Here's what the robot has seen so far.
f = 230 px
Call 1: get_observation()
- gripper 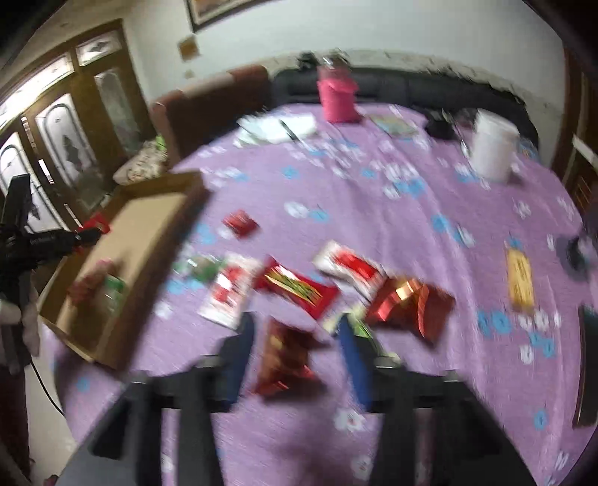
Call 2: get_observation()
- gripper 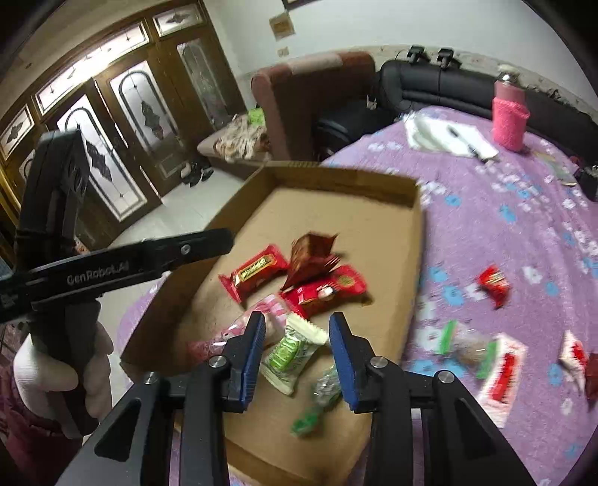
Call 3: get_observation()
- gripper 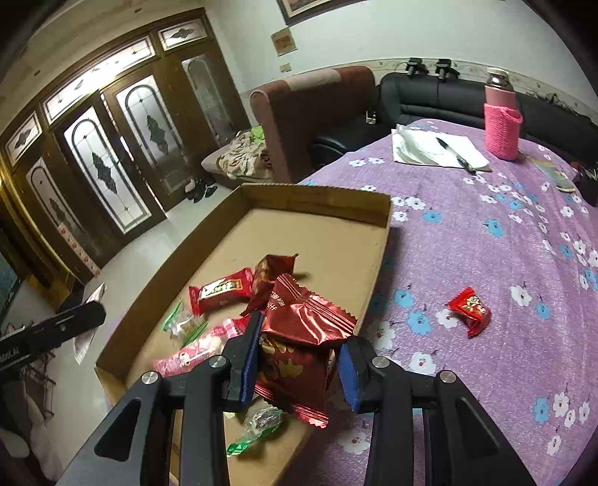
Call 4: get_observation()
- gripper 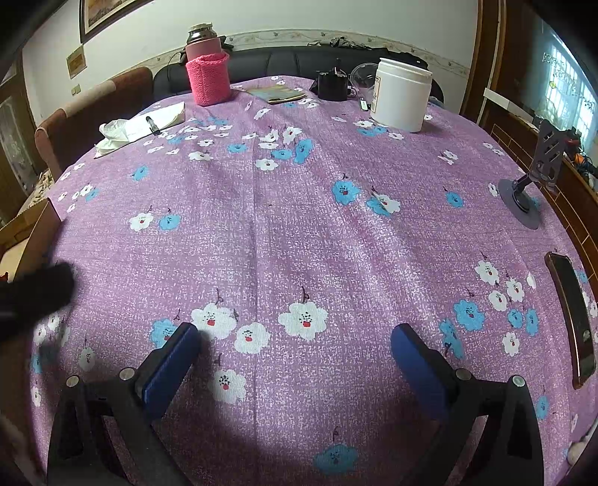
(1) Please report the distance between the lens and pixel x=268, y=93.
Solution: 34.7cm
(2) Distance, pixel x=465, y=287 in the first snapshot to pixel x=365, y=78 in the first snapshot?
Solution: 141.2cm
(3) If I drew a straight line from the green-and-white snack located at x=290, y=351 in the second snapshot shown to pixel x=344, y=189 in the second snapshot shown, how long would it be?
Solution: 20.2cm
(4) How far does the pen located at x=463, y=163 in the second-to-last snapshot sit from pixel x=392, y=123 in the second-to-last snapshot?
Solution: 116.6cm
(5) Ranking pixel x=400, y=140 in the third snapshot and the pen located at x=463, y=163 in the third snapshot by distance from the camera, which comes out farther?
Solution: Pixel x=400, y=140 in the third snapshot
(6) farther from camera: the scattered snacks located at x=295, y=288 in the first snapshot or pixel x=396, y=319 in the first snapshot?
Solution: The scattered snacks located at x=295, y=288 in the first snapshot
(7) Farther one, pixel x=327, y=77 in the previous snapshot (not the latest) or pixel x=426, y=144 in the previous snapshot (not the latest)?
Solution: Pixel x=327, y=77 in the previous snapshot (not the latest)
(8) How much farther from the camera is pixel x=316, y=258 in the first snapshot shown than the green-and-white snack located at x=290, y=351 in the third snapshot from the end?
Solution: 7.6cm
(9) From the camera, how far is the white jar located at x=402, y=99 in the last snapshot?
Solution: 23.1cm
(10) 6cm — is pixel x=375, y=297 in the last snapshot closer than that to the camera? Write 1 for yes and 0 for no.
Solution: 0
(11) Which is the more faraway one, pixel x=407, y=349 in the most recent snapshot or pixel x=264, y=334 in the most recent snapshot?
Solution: Pixel x=264, y=334 in the most recent snapshot
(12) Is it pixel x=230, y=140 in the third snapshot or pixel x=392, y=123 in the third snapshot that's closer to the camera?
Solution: Pixel x=392, y=123 in the third snapshot
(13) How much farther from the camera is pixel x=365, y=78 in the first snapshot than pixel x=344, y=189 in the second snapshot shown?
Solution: 74.7cm
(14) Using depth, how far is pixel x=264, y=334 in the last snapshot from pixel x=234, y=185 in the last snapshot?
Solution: 12.6cm
